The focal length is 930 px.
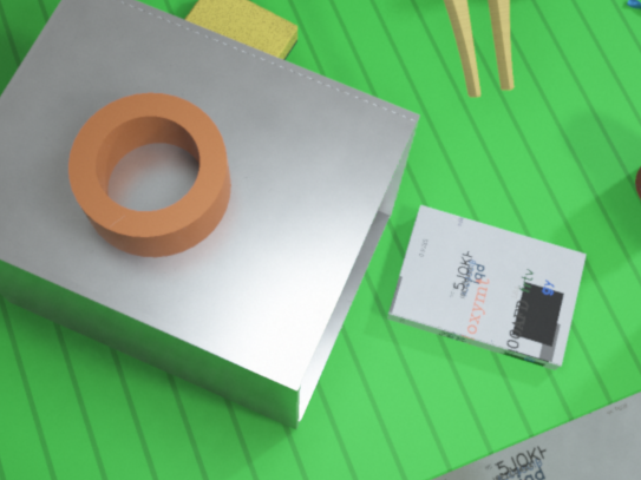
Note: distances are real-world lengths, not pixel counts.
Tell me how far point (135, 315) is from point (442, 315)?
0.336m

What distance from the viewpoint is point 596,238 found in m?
0.962

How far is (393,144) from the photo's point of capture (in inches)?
29.23

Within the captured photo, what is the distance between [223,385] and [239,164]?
0.206 metres

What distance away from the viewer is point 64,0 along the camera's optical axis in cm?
77.7

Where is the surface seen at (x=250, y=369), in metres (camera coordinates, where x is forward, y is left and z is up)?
(0.681, 0.051, -0.095)

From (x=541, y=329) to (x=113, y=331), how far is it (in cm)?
40.7

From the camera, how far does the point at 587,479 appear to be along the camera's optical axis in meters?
1.692

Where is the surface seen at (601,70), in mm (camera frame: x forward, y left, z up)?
(1027, -314, 190)

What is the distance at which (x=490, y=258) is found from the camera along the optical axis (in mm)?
927

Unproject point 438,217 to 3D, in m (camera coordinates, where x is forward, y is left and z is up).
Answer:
(0.940, -0.120, 0.023)

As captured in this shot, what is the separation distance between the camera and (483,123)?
3.286 feet

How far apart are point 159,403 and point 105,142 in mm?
309

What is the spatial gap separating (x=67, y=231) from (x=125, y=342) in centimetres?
15.8

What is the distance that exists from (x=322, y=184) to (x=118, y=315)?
0.612ft

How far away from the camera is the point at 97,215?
2.183 ft

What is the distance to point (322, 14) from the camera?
3.411ft

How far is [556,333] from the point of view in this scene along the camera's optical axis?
904 millimetres
